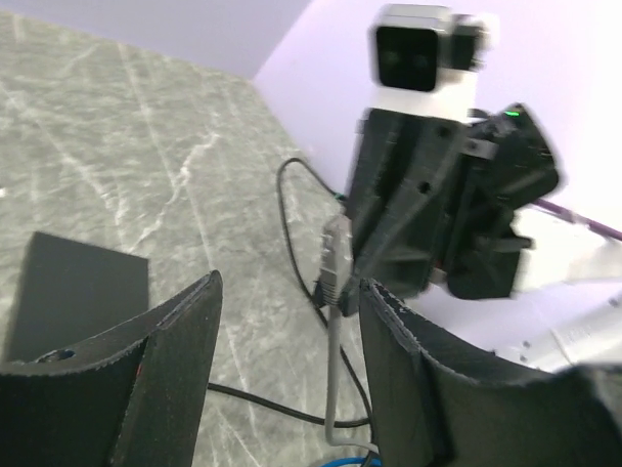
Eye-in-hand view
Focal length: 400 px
straight-line distance the surface at (x=249, y=112) to the surface at (x=504, y=153) (millimetres)	633
the surface at (x=400, y=417) distance to camera (millimetres)	85
closer: the surface at (x=249, y=112) or the surface at (x=281, y=404)	surface at (x=281, y=404)
z offset the surface at (x=539, y=87) from the surface at (x=504, y=153) (millimetres)	392
the surface at (x=291, y=451) depth value (millimetres)	397
